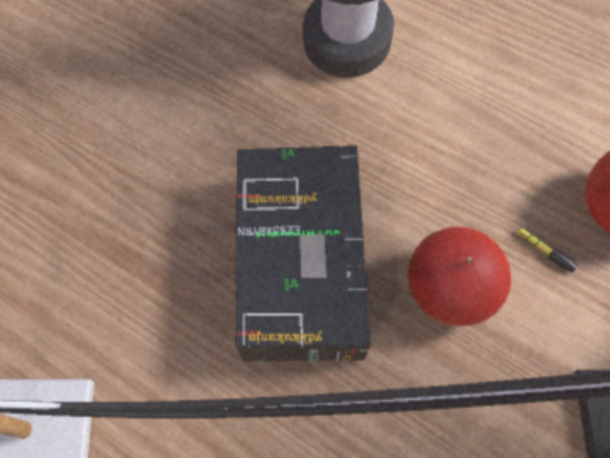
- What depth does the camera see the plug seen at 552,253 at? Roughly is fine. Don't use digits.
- sixty-four centimetres
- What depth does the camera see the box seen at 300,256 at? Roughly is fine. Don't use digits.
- fifty-eight centimetres
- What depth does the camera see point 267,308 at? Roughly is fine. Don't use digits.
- fifty-seven centimetres
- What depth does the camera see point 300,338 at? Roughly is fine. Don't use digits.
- fifty-six centimetres
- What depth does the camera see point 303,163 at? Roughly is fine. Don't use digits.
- sixty centimetres
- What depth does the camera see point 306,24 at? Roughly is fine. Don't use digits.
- sixty-eight centimetres
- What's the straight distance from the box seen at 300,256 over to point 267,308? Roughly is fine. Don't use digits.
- five centimetres
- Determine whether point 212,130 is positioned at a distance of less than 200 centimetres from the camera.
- yes
